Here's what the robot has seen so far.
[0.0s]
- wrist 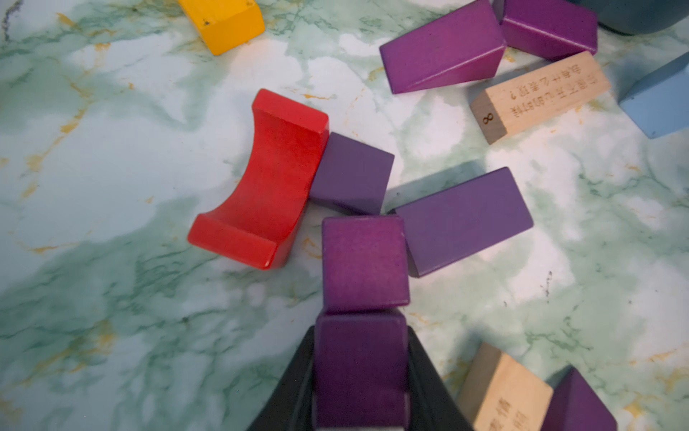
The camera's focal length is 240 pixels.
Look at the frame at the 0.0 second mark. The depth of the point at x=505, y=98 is 0.124 metres.
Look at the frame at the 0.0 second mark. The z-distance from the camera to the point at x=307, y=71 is 0.128 metres.
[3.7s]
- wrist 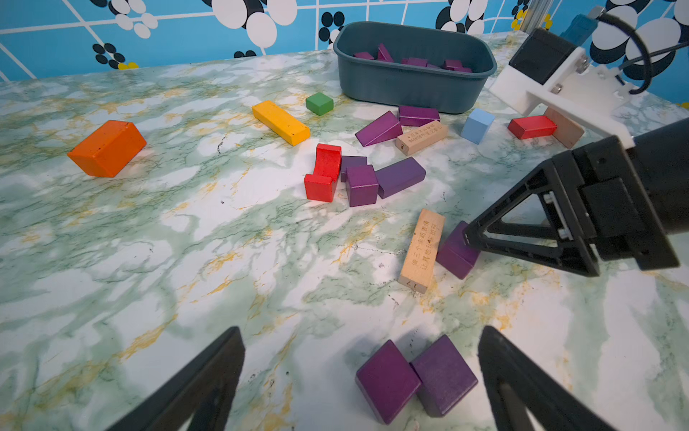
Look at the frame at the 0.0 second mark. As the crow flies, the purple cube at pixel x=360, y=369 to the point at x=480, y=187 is 0.087 metres.
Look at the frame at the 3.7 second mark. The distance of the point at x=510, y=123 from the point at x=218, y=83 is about 0.475 metres.
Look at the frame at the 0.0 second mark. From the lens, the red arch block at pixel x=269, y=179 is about 0.101 metres away.
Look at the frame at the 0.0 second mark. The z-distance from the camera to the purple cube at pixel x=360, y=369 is 0.077 metres.
